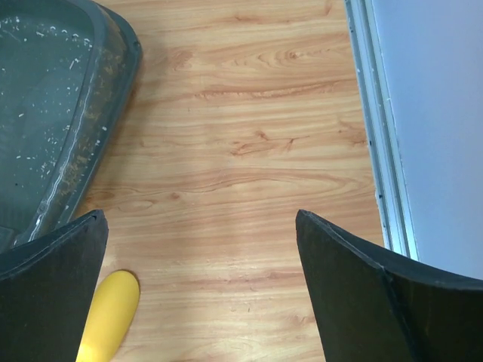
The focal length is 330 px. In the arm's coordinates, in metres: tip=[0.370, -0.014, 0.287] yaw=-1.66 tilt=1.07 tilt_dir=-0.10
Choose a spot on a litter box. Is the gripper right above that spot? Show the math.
Litter box: at (13, 71)
Where the gripper would land: (198, 233)
Error right in the picture: about -0.257 m
Error up in the picture: about 0.225 m
Picture right, in the arm's axes = (cos(yaw), sin(yaw)) = (cos(-1.66), sin(-1.66)) = (-0.089, -0.996)
Picture up, in the arm's axes = (-sin(yaw), cos(yaw)) = (0.996, -0.089)
Move = error right * picture right + error up * picture up = -0.257 * (-0.089, -0.996) + 0.225 * (0.996, -0.089) = (0.247, 0.236) m
Target = tip + move = (0.370, -0.014) + (0.247, 0.236) = (0.617, 0.222) m
Length of the move = sqrt(0.247^2 + 0.236^2) = 0.342 m
Lined up (within 0.02 m)? 0.342 >= 0.02, so no
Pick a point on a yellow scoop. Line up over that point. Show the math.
Yellow scoop: at (115, 299)
Where the gripper would land: (198, 233)
Error right in the picture: about -0.099 m
Error up in the picture: about -0.078 m
Picture right, in the arm's axes = (cos(yaw), sin(yaw)) = (cos(-1.66), sin(-1.66)) = (-0.089, -0.996)
Picture up, in the arm's axes = (-sin(yaw), cos(yaw)) = (0.996, -0.089)
Move = error right * picture right + error up * picture up = -0.099 * (-0.089, -0.996) + (-0.078) * (0.996, -0.089) = (-0.069, 0.106) m
Target = tip + move = (0.370, -0.014) + (-0.069, 0.106) = (0.301, 0.092) m
Length of the move = sqrt((-0.069)^2 + 0.106^2) = 0.126 m
Lined up before the move (within 0.02 m)? 0.126 >= 0.02, so no
